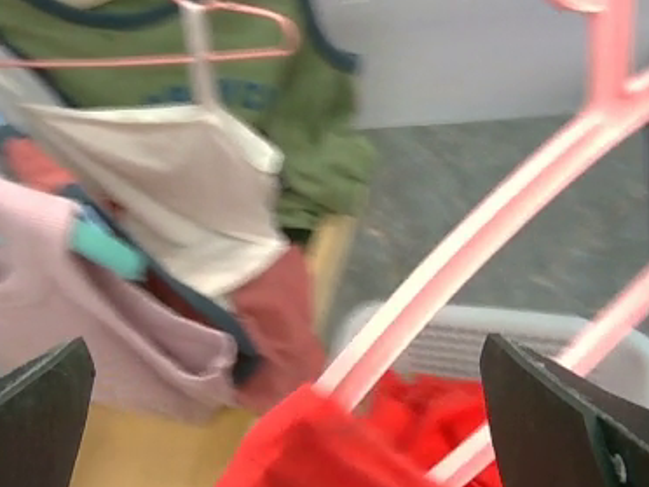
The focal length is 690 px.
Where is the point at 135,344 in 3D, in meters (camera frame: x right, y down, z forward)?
(-0.128, 0.068, 0.453)

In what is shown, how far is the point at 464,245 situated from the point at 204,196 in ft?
1.61

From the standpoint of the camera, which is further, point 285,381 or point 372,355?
point 285,381

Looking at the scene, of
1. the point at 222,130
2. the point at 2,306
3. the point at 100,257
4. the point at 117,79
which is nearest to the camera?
the point at 100,257

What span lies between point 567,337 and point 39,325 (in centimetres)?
41.5

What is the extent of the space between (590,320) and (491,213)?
0.50 meters

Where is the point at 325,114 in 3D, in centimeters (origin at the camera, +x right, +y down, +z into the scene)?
(0.0, -13.3, 71.3)

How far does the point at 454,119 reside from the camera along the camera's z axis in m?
0.93

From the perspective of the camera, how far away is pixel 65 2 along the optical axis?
0.60 m

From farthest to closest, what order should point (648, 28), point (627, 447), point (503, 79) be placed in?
point (503, 79) > point (648, 28) > point (627, 447)

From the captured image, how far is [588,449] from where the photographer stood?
3.80 inches

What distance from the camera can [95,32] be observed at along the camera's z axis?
0.62 m

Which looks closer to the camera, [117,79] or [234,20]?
[234,20]

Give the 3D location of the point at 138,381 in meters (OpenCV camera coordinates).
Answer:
(-0.151, 0.112, 0.546)

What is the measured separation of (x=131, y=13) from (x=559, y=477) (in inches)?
23.32

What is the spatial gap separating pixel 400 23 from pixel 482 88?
0.14 m

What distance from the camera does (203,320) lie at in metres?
0.48

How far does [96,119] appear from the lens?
629 millimetres

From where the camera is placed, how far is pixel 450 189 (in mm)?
835

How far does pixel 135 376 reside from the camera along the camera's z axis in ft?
1.76

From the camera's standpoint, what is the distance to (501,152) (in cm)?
84.7

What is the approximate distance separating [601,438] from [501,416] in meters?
0.04

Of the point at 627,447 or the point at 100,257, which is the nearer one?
the point at 627,447
